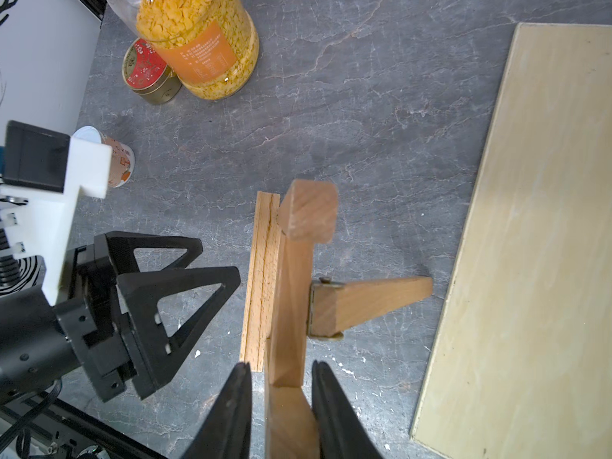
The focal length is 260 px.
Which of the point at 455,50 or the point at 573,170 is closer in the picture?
the point at 573,170

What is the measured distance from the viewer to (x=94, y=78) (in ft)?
1.529

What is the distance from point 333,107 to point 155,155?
0.299m

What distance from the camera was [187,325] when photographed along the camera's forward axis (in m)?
0.164

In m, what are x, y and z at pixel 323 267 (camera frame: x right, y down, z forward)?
(0.020, 0.046, 0.331)

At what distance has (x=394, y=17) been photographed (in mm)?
357

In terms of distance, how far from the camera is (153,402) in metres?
0.352

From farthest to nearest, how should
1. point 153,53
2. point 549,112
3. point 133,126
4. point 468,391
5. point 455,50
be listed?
point 133,126, point 153,53, point 455,50, point 549,112, point 468,391

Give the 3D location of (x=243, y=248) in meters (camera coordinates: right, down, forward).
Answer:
(-0.091, 0.025, 0.356)

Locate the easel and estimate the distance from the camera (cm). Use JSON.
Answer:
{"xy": [289, 278], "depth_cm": 10.6}

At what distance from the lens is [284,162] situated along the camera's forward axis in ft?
1.185

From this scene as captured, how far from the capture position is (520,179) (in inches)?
11.74

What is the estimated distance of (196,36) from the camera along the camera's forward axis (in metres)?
0.291

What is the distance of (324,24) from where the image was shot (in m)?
0.378

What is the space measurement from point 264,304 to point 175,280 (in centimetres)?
14.7

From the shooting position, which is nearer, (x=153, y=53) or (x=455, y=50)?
(x=455, y=50)

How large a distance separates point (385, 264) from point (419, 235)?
50mm

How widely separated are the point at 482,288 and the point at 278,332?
0.272 m
